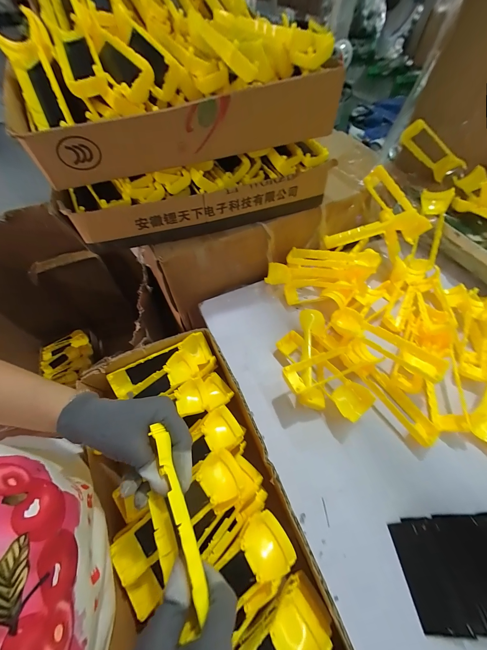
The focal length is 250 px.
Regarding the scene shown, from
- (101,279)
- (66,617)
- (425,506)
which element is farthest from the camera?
(101,279)

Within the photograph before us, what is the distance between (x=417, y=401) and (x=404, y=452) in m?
0.085

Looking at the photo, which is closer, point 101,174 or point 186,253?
point 101,174

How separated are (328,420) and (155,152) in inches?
17.64

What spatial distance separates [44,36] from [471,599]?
2.716 feet

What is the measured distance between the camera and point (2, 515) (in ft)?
0.530

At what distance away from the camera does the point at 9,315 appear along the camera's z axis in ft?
3.265

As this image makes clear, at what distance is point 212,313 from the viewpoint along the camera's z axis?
0.484m

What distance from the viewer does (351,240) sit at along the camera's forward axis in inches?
20.58

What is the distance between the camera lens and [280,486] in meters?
0.296

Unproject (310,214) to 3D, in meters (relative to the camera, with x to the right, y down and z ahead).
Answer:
(0.129, -0.213, 0.474)

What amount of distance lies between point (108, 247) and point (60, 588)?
38.0 centimetres

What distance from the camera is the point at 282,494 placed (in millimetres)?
292

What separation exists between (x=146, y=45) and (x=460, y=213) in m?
0.637

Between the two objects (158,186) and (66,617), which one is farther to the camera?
(158,186)

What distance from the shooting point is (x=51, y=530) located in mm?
180

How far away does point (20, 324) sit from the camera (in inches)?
40.76

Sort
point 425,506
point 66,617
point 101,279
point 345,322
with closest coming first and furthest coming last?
point 66,617, point 425,506, point 345,322, point 101,279

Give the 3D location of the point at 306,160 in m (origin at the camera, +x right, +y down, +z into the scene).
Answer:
(0.106, -0.278, 0.417)

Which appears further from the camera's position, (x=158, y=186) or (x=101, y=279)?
(x=101, y=279)

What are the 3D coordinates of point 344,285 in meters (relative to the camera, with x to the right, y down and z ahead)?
(0.182, -0.071, 0.445)

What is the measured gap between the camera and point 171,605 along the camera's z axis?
0.629 feet

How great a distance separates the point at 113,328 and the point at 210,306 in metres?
0.929
